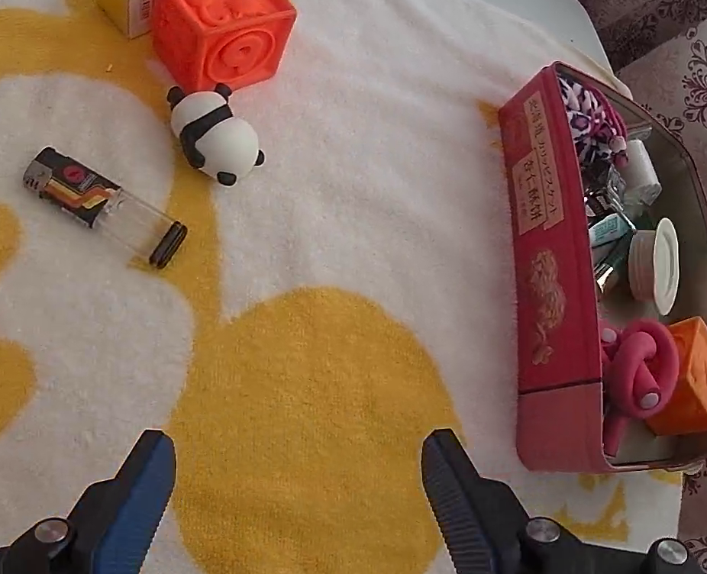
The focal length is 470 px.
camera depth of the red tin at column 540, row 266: 24.3 centimeters
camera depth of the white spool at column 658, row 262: 27.5 centimeters
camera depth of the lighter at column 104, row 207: 18.0 centimeters
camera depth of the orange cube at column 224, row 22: 18.3 centimeters
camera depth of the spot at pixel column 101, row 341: 17.2 centimeters
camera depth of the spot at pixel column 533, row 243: 25.1 centimeters
